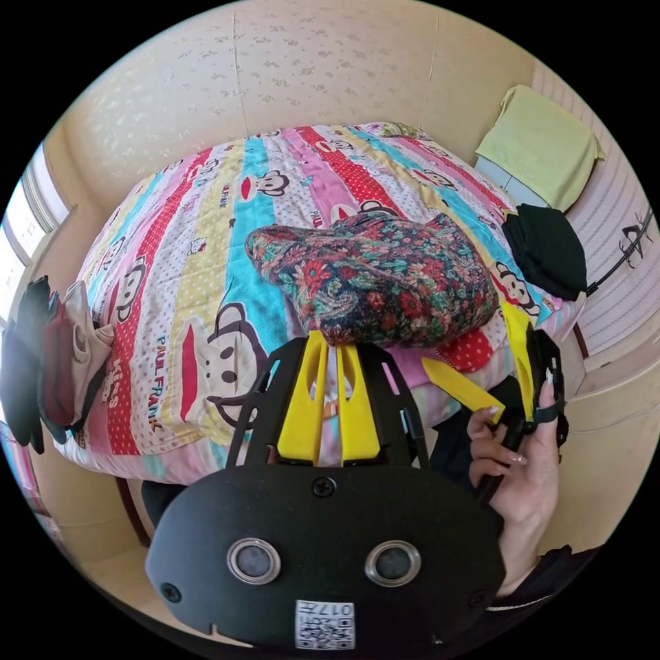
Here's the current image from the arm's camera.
[INFO] point <454, 214> depth from viewpoint: 50.8 centimetres
[INFO] point <160, 350> vs point <284, 192> nearer: point <160, 350>
[INFO] camera depth of point <320, 168>: 58.5 centimetres
[INFO] spatial distance point <160, 350> to point <320, 168>: 79.9 centimetres
[INFO] depth to point <486, 340>: 30.6 centimetres
